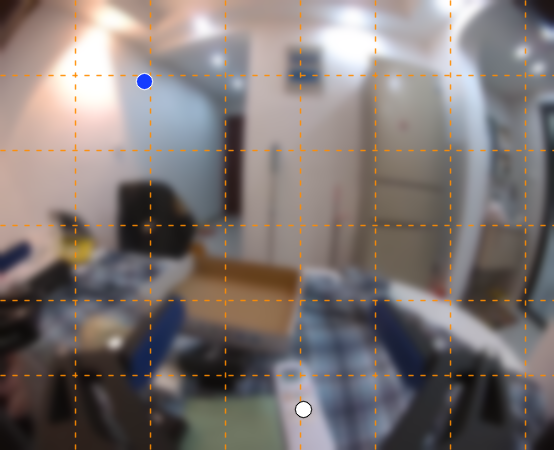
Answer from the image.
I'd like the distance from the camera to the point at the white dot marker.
roughly 6.0 inches

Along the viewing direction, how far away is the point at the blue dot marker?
roughly 68.1 inches

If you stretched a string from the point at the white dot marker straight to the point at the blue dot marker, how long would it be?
roughly 111.1 inches

